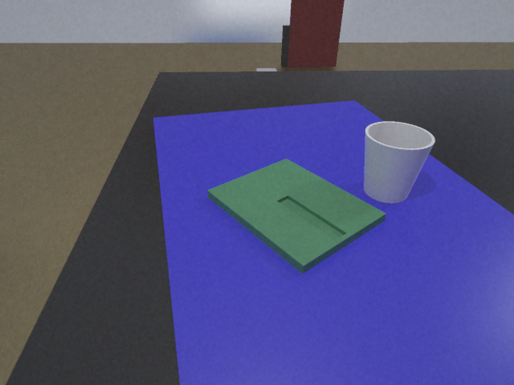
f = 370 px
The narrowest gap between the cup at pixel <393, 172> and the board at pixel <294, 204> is 0.025 m.
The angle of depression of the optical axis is 34 degrees.
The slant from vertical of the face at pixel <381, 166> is 8 degrees.
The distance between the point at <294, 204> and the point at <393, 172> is 0.115 m.
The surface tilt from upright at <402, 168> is 9 degrees.
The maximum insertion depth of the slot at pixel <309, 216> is 0.005 m.
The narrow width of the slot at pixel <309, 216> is 0.018 m.
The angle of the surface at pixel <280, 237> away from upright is 90 degrees.
